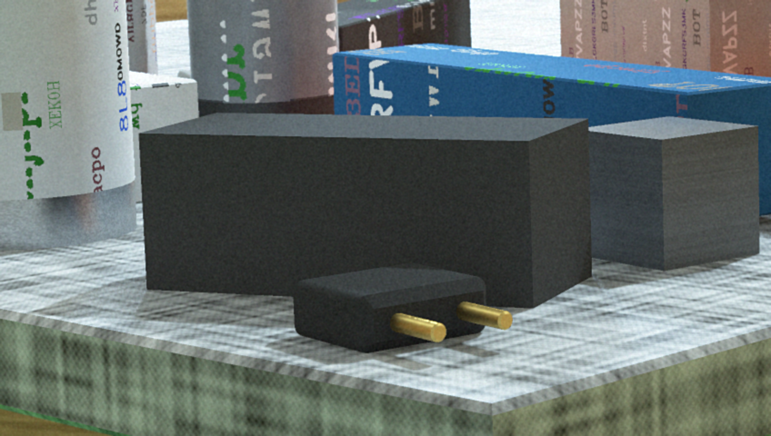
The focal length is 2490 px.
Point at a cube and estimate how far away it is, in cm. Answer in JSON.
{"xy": [674, 192], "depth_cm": 66.3}
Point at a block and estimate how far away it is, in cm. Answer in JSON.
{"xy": [366, 201], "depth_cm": 63.4}
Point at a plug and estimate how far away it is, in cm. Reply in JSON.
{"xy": [393, 307], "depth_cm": 57.5}
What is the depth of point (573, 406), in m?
0.538
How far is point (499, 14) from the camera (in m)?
1.533
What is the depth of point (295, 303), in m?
0.594
